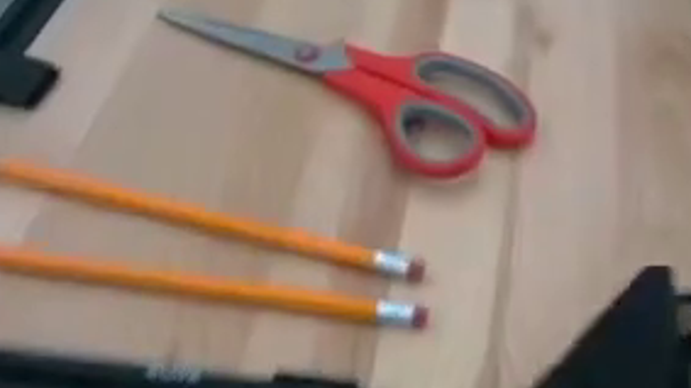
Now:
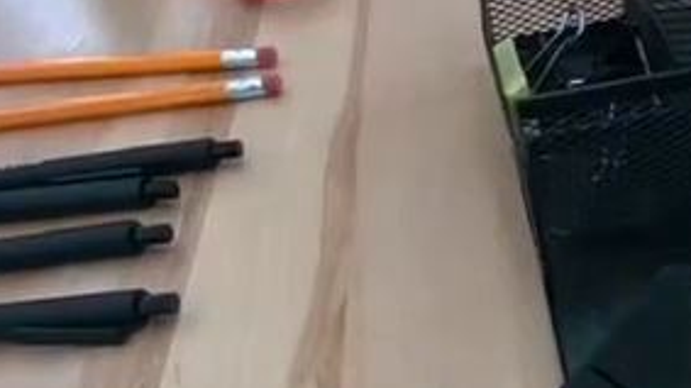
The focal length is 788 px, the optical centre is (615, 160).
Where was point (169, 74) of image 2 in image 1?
[317, 259]
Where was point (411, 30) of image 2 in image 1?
[554, 266]
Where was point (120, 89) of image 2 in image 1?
[268, 260]
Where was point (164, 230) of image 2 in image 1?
out of view
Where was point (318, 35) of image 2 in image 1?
[464, 243]
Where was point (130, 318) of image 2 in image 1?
out of view
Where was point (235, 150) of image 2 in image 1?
out of view
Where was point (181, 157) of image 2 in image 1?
out of view
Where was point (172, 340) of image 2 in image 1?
out of view
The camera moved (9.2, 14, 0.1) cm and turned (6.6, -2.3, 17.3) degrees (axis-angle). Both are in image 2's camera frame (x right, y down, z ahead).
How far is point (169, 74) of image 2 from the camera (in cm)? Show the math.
Match in image 1: (317, 259)
Lens distortion: small
With the camera's turn undone = (317, 259) rotated by (-6.6, 2.3, -17.3) degrees = (402, 431)
Shift in y = 431 - 74 = 357 px
Pixels from centre = 431 - 160 = 271 px
Depth = (focal length × move down - pixels from centre × move ahead) / shift = (788 × 14 - 271 × 0.1) / 357 = (11032 - 27.1) / 357 = 11004.9 / 357 = 30.8 cm
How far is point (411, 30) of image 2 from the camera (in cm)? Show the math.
Match in image 1: (554, 266)
Lens distortion: small
With the camera's turn undone = (554, 266) rotated by (-6.6, 2.3, -17.3) degrees = (633, 368)
Shift in y = 368 - 30 = 338 px
Pixels from centre = 368 - 160 = 208 px
Depth = (focal length × move down - pixels from centre × move ahead) / shift = (788 × 14 - 208 × 0.1) / 338 = (11032 - 20.8) / 338 = 11011.2 / 338 = 32.6 cm
